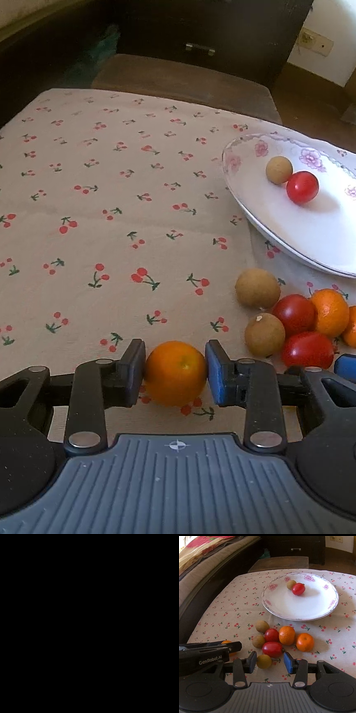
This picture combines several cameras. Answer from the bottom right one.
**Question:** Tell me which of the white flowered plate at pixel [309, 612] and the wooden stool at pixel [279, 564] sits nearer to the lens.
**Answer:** white flowered plate

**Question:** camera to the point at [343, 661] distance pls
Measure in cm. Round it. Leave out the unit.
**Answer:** 14

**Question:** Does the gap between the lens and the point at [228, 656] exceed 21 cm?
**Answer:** No.

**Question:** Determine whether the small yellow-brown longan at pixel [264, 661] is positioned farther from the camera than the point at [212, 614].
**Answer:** No.

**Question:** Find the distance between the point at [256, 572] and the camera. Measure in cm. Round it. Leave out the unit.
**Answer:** 41

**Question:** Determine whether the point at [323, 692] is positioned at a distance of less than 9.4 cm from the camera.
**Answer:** Yes.

